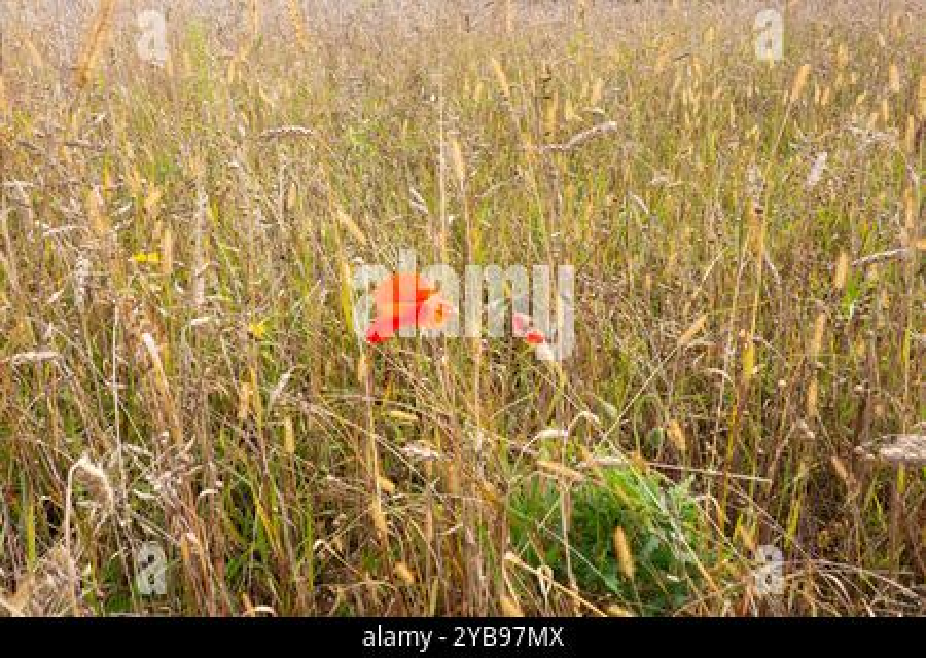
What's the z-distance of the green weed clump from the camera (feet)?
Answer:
4.1
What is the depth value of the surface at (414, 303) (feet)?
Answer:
4.0
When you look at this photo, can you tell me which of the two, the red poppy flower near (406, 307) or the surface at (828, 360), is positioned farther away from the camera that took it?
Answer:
surface at (828, 360)
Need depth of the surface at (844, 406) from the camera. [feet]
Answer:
4.9
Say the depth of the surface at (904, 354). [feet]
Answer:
4.9
